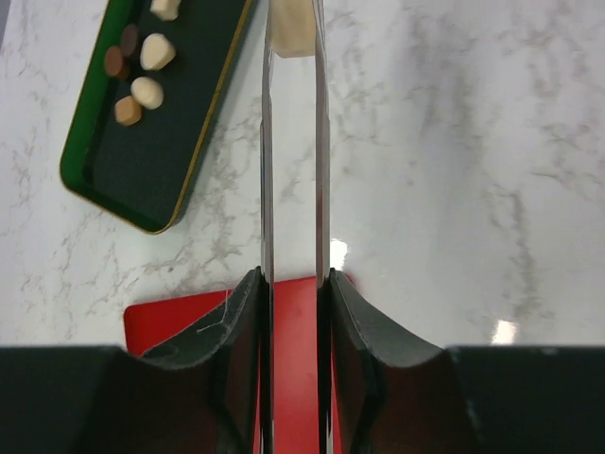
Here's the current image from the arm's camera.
**Question:** Distance from camera: which is greater, the spot at pixel (150, 172) or the spot at pixel (55, 126)?
**Answer:** the spot at pixel (55, 126)

**Question:** please estimate depth for the spot at pixel (466, 161)
Round it. Write numbers in words.
**Answer:** twenty-seven centimetres

**Question:** Tell me if the spot at pixel (30, 232) is nearer to the camera than 92 centimetres.
**Answer:** yes

**Question:** Camera distance of the spot at pixel (419, 135)? Round it. Write numbers in words.
**Answer:** twenty-eight centimetres

**Question:** In this picture, how far from the camera is the spot at pixel (398, 142)? Round it. Write numbers in words.
**Answer:** twenty-nine centimetres

**Question:** How far from the spot at pixel (55, 126) is the spot at pixel (398, 142)? Round it. Write numbers in words.
**Answer:** forty-two centimetres

**Question:** What is the distance between the spot at pixel (150, 172) and the spot at pixel (419, 135), measured point to point? Round it. Write numbers in words.
**Answer:** twenty-seven centimetres

